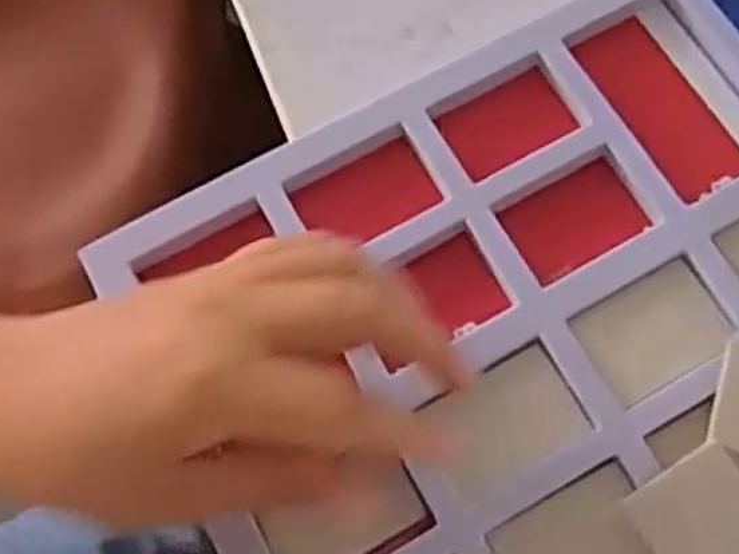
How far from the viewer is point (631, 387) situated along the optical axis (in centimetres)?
35.6

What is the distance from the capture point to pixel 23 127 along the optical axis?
702 millimetres

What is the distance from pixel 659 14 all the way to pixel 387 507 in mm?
237

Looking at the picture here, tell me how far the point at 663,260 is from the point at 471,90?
0.348ft

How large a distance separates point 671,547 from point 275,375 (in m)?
0.144

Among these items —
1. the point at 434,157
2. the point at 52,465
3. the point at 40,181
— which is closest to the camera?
the point at 52,465

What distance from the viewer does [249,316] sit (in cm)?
28.4

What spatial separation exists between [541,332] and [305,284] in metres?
0.104

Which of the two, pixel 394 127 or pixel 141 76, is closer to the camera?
pixel 394 127

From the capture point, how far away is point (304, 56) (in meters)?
0.475

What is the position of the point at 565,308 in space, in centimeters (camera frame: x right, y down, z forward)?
(7.3, 1.2, 35.2)

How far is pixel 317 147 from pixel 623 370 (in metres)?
0.147

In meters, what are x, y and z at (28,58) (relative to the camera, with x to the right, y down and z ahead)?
(-0.246, -0.159, 0.718)

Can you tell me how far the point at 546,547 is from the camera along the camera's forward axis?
328 mm

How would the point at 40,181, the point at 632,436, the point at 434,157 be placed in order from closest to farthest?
1. the point at 632,436
2. the point at 434,157
3. the point at 40,181

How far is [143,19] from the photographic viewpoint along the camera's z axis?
2.381 feet

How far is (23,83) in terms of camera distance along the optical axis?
71.0 cm

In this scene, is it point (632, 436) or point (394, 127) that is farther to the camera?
point (394, 127)

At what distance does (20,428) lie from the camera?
11.25 inches

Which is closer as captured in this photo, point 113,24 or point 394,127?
point 394,127

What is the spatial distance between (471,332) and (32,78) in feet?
1.583

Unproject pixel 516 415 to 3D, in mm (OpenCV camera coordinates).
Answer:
(52, 49, 340)

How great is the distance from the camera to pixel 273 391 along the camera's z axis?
277 mm
